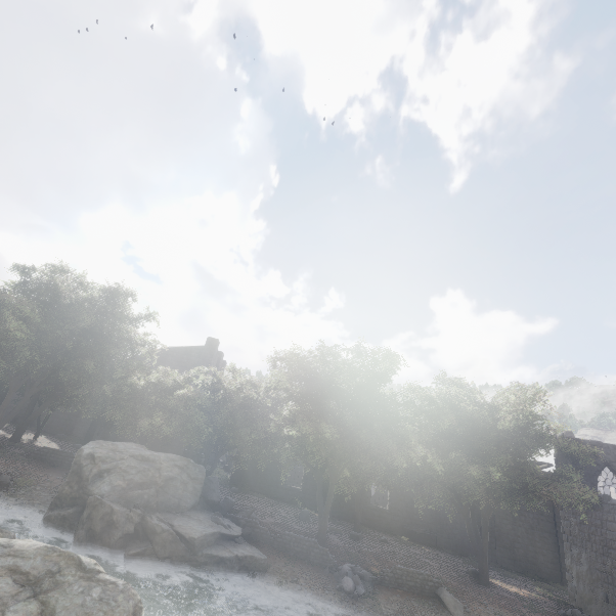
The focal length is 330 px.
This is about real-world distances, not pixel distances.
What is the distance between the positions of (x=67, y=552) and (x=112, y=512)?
23.7 feet

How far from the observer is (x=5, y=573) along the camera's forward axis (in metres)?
6.57

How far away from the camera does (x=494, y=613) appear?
15.2 metres

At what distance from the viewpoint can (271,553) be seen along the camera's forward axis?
642 inches

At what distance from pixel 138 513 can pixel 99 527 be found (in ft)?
4.45

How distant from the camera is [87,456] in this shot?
14686 millimetres

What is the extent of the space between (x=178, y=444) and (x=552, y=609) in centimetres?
3119

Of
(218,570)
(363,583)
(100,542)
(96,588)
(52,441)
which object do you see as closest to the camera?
(96,588)

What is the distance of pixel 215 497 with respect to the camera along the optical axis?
1859cm

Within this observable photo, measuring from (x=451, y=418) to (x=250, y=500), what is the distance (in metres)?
16.7

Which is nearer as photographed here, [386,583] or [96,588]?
[96,588]

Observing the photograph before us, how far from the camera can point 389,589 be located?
15.4 m

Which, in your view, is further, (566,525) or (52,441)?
(52,441)

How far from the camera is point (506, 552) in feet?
88.0

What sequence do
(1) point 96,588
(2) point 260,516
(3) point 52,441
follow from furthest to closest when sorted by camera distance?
(3) point 52,441 → (2) point 260,516 → (1) point 96,588

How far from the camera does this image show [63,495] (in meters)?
14.2

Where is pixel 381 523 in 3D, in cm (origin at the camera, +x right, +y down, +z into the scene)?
(665, 1970, 2914)

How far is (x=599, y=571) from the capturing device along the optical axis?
17.2 meters

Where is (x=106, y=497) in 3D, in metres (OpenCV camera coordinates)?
(-8.58, 8.21, 14.01)

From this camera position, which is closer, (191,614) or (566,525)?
(191,614)

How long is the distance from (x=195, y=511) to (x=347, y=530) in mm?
12609

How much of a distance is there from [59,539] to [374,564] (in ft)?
49.0

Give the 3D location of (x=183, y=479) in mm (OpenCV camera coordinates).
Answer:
(-6575, 9206, 17317)
